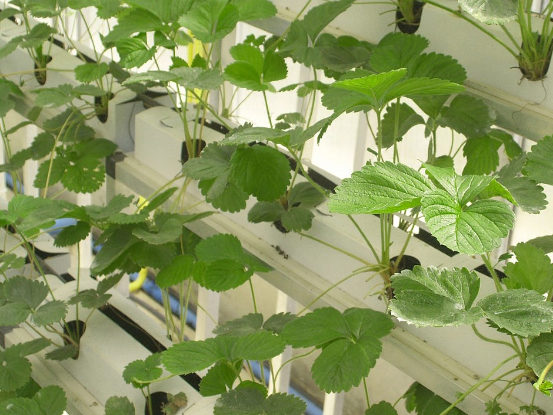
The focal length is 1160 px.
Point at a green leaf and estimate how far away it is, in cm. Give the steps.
Location: (379, 190)
Endpoints: (330, 199), (428, 181)
Apparent size = √((428 − 330)² + (199 − 181)²) = 100 px
Actual size ≈ 8.2 cm
Distance = focal length × actual size / apparent size = 1160 × 8.2 / 100 = 95.1 cm
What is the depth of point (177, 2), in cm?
127.8
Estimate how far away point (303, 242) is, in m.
1.328
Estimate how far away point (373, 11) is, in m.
1.339
